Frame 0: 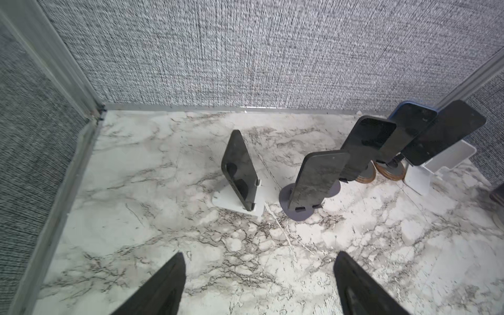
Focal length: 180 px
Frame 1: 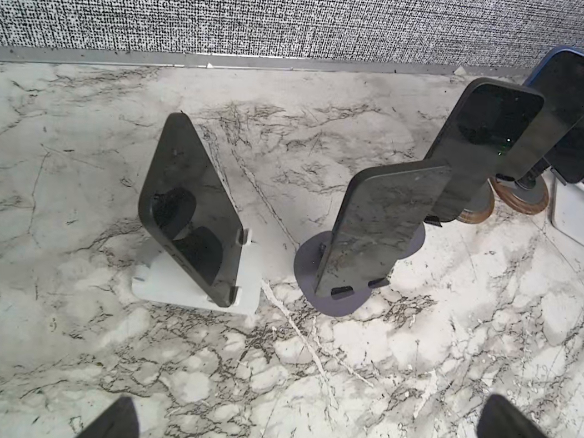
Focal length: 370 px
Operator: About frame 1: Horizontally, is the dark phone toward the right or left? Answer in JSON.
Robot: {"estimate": "left"}
